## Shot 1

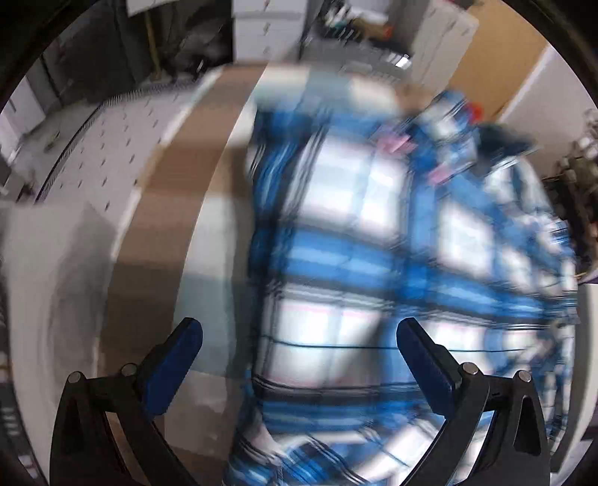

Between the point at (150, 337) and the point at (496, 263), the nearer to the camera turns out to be the point at (150, 337).
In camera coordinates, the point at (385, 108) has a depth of 24.0 cm.
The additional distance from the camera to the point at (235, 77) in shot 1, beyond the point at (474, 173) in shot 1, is 3.3 cm.
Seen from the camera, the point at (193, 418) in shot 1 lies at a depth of 10.5 cm.
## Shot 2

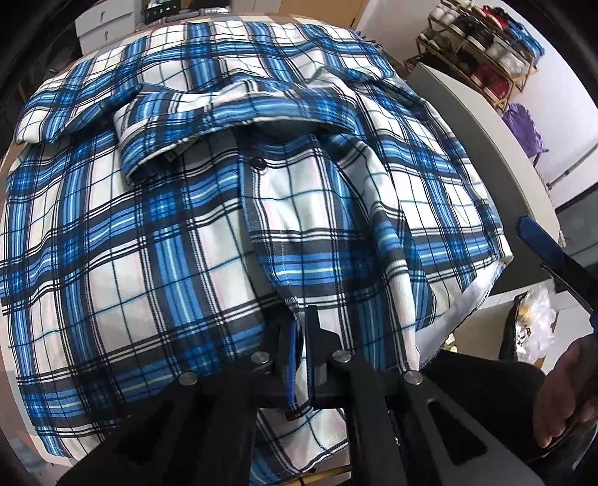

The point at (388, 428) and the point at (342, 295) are 8.8 cm apart.
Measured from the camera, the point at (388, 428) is 4.3 cm away.
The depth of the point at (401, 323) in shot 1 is 9.8 cm.
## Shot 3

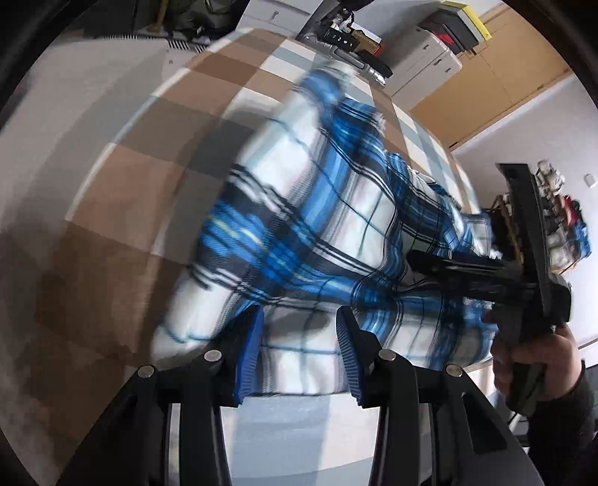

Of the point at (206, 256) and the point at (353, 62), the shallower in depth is the point at (206, 256).
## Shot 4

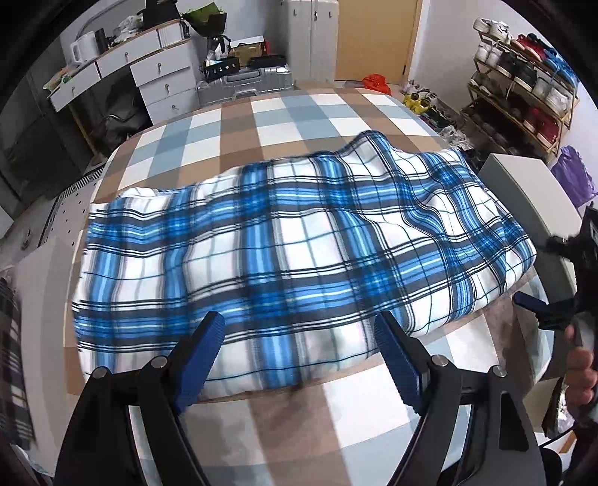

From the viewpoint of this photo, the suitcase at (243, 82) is 80.4 cm away.
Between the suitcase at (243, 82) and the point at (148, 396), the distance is 113.2 cm.
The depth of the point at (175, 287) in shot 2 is 11.0 cm.
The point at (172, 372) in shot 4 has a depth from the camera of 6.8 cm.
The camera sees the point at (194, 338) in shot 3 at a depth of 9.2 cm.
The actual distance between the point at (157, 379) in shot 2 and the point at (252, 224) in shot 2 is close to 9.8 cm.
